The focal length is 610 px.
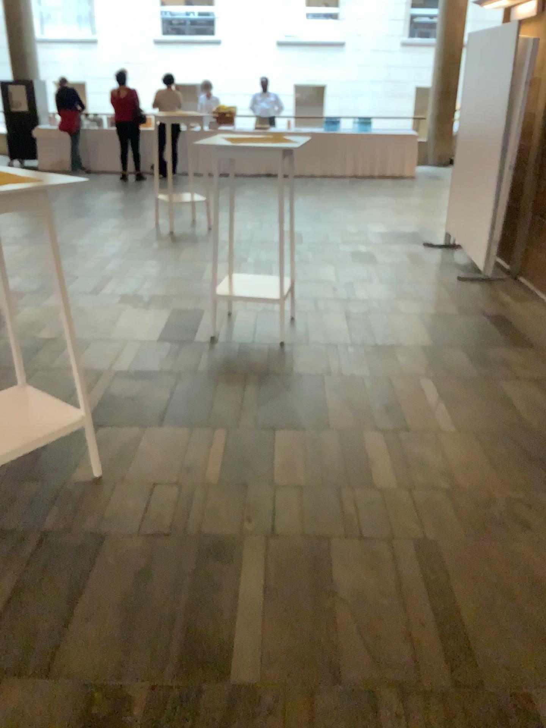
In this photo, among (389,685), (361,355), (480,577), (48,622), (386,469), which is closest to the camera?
(389,685)

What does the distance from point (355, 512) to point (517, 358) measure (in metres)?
1.85

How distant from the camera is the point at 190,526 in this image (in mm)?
2266

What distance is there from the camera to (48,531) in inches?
87.7

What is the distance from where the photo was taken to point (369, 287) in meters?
4.88

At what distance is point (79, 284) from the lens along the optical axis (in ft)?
16.1

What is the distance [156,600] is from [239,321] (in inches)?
96.0

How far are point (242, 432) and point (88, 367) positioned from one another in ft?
3.77

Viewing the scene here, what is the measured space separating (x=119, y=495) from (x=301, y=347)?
1697mm

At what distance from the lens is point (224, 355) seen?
3.67 meters

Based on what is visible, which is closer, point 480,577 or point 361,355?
point 480,577

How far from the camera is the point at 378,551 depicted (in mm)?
2148

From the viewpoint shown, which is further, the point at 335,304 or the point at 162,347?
the point at 335,304

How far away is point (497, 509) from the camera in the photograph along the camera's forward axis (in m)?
2.38

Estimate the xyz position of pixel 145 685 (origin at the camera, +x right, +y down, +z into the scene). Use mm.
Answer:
(-350, 877, 1662)

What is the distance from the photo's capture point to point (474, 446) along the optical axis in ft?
9.13

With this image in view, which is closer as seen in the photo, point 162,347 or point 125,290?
point 162,347

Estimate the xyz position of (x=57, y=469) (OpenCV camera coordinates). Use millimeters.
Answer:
(-915, 452, 2580)

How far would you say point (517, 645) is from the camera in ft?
5.90

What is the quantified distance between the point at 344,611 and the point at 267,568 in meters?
0.30

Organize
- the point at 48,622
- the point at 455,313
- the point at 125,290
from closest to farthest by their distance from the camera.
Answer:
1. the point at 48,622
2. the point at 455,313
3. the point at 125,290

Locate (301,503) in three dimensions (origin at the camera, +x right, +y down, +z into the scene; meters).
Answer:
(0.11, 0.55, 2.40)

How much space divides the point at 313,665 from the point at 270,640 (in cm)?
15
